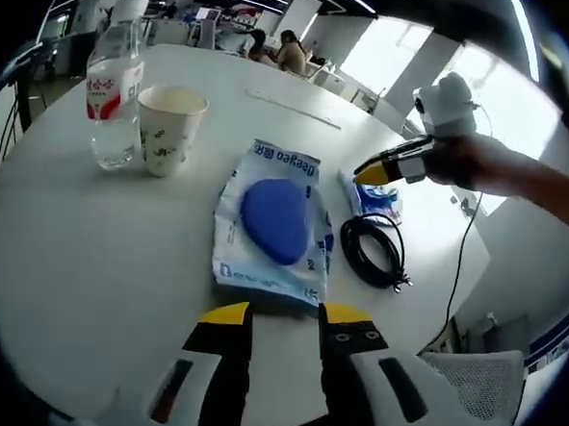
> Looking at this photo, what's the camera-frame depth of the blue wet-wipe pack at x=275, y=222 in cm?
20.0
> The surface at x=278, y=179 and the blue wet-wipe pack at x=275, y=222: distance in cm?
6.8
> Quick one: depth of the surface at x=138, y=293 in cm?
11.1
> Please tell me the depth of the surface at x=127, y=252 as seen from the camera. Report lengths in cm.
12.4
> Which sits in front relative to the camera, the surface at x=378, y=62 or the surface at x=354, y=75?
surface at x=378, y=62
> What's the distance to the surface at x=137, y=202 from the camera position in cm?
15.3
